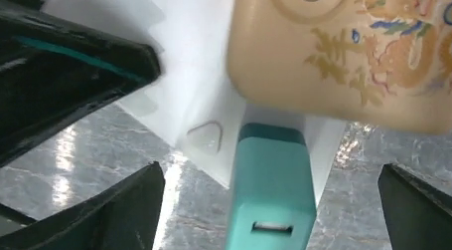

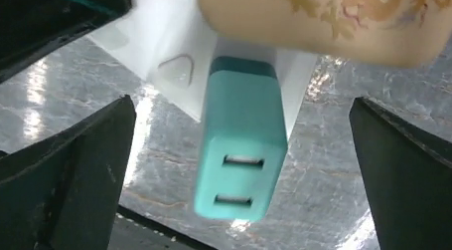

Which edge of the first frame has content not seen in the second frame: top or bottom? top
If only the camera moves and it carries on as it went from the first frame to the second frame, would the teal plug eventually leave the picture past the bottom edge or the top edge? the top edge
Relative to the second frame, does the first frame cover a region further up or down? up
